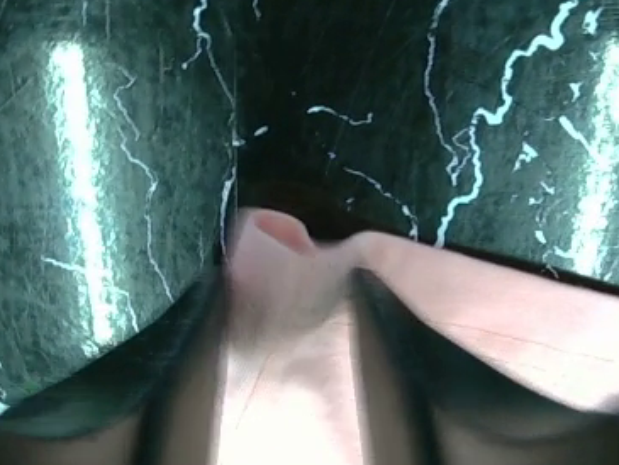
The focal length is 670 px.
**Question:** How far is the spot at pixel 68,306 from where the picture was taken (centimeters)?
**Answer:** 15.5

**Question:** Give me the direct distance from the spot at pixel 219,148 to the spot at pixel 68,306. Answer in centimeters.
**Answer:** 5.4

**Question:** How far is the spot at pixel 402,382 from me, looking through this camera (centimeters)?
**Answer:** 8.8

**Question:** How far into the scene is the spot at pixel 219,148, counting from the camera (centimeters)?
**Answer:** 13.9

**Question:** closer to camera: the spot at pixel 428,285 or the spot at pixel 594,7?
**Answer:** spot at pixel 594,7

